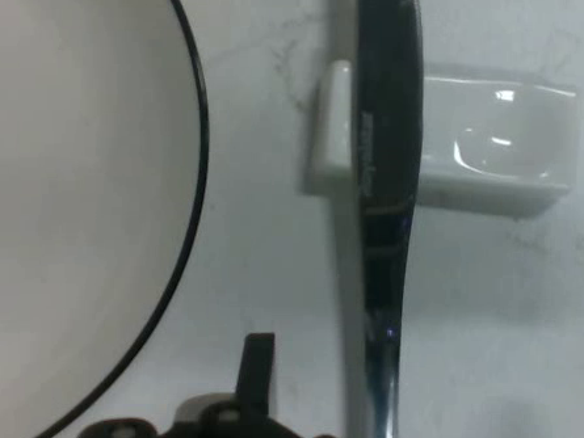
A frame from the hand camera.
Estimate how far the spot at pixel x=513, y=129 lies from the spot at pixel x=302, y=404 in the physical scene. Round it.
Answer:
10 cm
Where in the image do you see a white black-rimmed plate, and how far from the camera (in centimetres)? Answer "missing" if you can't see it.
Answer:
x=26, y=163, 22 cm
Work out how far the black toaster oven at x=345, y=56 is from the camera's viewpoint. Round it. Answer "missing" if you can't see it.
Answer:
missing
